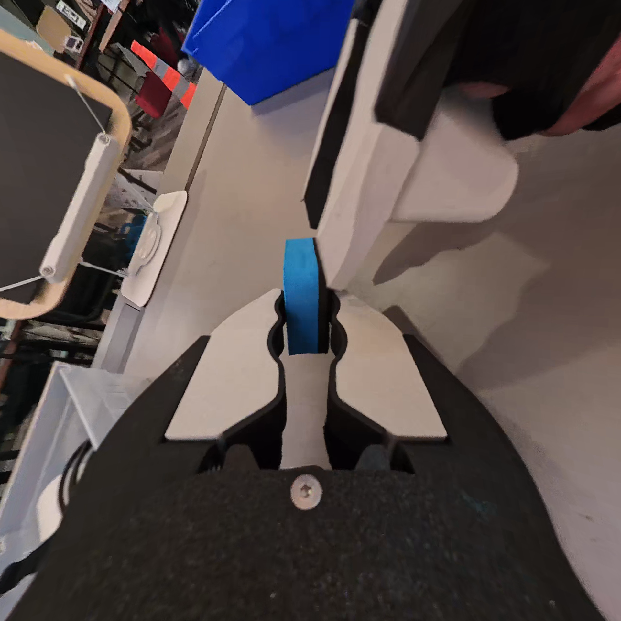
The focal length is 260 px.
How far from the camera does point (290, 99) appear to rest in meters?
0.343

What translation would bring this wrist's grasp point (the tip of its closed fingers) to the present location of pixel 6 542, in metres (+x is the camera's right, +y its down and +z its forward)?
(-0.343, 0.272, 0.152)

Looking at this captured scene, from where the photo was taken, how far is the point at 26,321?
1731 millimetres

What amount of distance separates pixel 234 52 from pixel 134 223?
7.300 ft

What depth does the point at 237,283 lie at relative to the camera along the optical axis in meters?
0.309

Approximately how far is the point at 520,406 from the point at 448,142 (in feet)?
0.423

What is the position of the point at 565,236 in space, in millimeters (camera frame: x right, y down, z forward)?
(134, -39, 137)

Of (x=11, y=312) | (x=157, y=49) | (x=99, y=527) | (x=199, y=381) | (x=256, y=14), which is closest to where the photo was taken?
(x=99, y=527)

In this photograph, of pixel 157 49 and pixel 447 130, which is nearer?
pixel 447 130

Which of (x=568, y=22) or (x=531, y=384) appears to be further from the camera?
(x=531, y=384)

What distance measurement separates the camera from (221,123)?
46.4 centimetres

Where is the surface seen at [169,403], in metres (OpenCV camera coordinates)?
(-0.038, 0.025, 0.070)

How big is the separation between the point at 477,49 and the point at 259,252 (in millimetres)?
253

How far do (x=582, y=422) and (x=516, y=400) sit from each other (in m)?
0.024

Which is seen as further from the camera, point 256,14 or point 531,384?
point 256,14

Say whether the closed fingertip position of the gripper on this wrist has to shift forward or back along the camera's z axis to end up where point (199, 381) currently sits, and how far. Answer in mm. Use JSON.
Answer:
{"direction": "back", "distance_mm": 67}

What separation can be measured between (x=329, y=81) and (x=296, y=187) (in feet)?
0.443

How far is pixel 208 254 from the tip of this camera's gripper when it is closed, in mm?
278

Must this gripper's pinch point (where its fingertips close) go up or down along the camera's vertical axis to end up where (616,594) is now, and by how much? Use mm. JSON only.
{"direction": "down", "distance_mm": 119}

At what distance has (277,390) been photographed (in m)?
0.073

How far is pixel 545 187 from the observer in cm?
14.8

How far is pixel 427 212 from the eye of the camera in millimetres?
87

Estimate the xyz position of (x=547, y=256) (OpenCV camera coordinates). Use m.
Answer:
(0.127, -0.029, 0.140)

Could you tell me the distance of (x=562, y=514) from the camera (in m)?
0.113

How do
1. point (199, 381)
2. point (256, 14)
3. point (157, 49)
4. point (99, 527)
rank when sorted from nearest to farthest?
1. point (99, 527)
2. point (199, 381)
3. point (256, 14)
4. point (157, 49)

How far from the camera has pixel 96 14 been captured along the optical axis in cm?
282.8

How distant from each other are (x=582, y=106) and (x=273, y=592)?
0.560 ft
